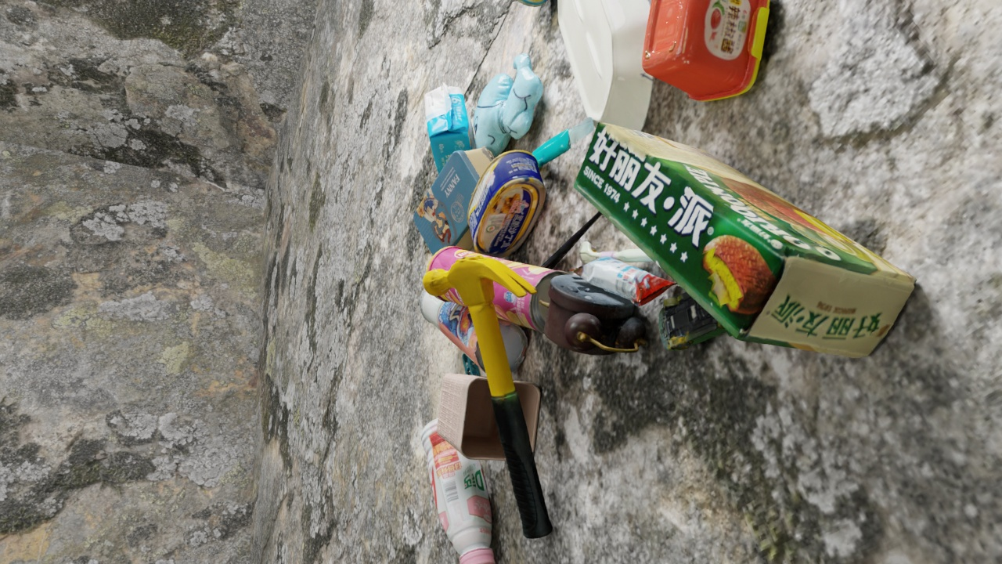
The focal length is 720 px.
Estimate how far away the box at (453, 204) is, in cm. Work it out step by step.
Opposite edges: (456, 151), (432, 253)
Physical span across the view ≈ 14.6 cm
Span in the image = sqrt((456 - 432)^2 + (253 - 151)^2) = 105 px
Distance from the camera = focal length * physical span / span in the image = 720 * 14.6 / 105 = 100.1 cm
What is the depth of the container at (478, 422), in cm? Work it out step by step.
Opposite edges: (437, 417), (539, 417)
Physical span across the view ≈ 12.1 cm
Span in the image = 539 - 437 = 102 px
Distance from the camera = focal length * physical span / span in the image = 720 * 12.1 / 102 = 85.4 cm
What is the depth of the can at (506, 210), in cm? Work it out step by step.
Opposite edges: (531, 152), (484, 253)
Physical span across the view ≈ 13.6 cm
Span in the image = sqrt((531 - 484)^2 + (253 - 152)^2) = 111 px
Distance from the camera = focal length * physical span / span in the image = 720 * 13.6 / 111 = 88.2 cm
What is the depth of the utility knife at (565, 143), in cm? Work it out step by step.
Opposite edges: (535, 159), (595, 122)
Physical span across the view ≈ 7.8 cm
Span in the image = sqrt((595 - 535)^2 + (159 - 122)^2) = 70 px
Distance from the camera = focal length * physical span / span in the image = 720 * 7.8 / 70 = 80.2 cm
